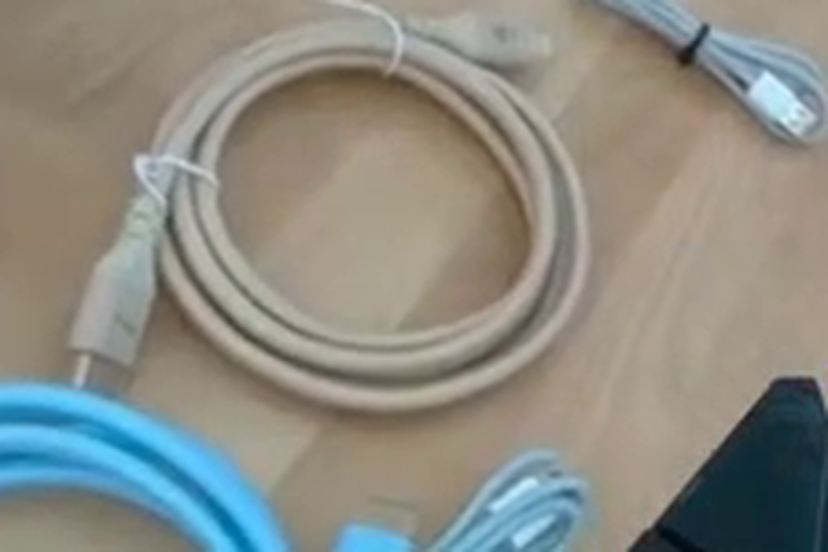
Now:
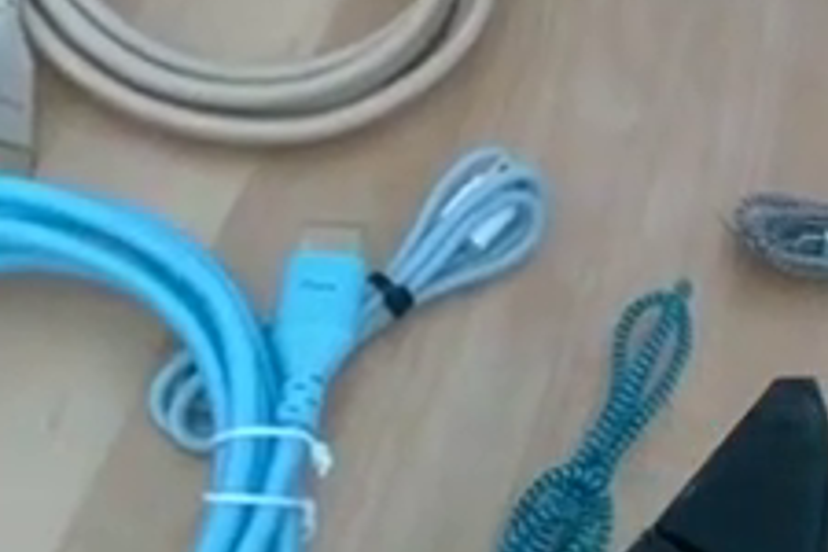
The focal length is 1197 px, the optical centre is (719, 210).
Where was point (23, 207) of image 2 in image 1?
[109, 429]
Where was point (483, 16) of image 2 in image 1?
[564, 321]
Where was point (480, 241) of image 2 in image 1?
[519, 541]
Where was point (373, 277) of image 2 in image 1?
out of view
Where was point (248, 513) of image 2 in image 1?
out of view
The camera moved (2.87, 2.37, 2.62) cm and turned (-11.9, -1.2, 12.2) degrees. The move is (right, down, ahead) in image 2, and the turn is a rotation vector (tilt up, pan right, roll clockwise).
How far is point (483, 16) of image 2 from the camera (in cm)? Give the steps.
Same point in image 1: (564, 321)
Lens distortion: small
Without the rotation = (564, 321) rotated by (11.9, 1.2, -12.2) degrees = (590, 101)
Disparity in x = 590 - 483 = 107 px
Pixels from centre = 590 - 719 = -129 px
Depth = (focal length · move right - pixels from centre · move ahead) / disparity = (1197 · 2.87 - (-129) · 2.62) / 107 = (3435.39 - (-337.98)) / 107 = 3773.37 / 107 = 35.3 cm
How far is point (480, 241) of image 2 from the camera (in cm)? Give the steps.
Same point in image 1: (519, 541)
Lens distortion: small
Without the rotation = (519, 541) rotated by (11.9, 1.2, -12.2) degrees = (597, 316)
Disparity in x = 597 - 480 = 117 px
Pixels from centre = 597 - 719 = -122 px
Depth = (focal length · move right - pixels from centre · move ahead) / disparity = (1197 · 2.87 - (-122) · 2.62) / 117 = (3435.39 - (-319.64)) / 117 = 3755.03 / 117 = 32.1 cm
